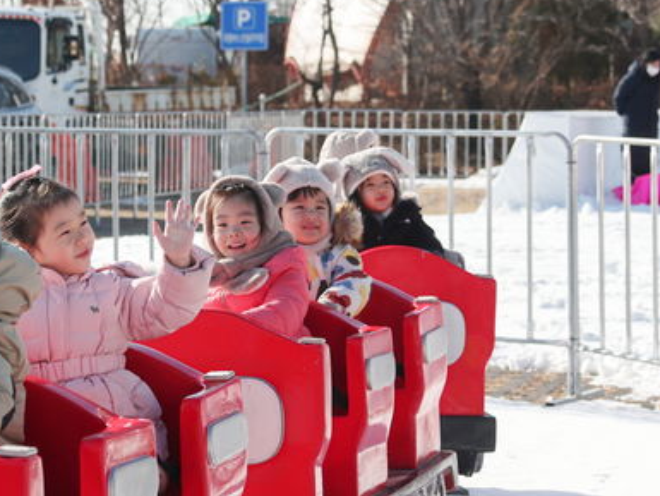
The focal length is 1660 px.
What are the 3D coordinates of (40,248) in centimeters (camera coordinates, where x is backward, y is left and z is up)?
(-426, 74, 0)

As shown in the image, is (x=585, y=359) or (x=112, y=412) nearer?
(x=112, y=412)

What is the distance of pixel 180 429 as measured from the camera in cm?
385

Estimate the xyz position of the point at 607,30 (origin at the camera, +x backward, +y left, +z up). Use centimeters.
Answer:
(-3294, -554, 434)

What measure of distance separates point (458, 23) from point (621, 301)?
1953 cm

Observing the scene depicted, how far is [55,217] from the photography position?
425 cm

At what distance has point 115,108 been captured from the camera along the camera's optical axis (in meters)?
26.7

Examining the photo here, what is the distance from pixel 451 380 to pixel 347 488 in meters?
1.54

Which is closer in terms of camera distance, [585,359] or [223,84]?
[585,359]

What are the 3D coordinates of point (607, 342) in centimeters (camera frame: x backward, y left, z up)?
(-952, -160, -54)

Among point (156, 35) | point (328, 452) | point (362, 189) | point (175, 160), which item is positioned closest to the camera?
point (328, 452)

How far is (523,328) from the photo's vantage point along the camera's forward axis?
1002cm

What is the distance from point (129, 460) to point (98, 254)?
9.51 meters

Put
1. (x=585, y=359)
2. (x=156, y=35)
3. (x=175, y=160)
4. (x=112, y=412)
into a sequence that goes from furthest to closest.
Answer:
1. (x=156, y=35)
2. (x=175, y=160)
3. (x=585, y=359)
4. (x=112, y=412)

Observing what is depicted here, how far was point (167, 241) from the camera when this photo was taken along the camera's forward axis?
13.9ft

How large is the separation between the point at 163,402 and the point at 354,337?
78 cm

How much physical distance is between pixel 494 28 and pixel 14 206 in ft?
85.1

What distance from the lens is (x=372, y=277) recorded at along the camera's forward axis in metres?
6.23

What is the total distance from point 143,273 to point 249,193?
28.5 inches

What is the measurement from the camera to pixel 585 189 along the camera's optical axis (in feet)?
57.3

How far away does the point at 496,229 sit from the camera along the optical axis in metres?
15.4

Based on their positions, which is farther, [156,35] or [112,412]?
[156,35]

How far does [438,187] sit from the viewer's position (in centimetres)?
2082
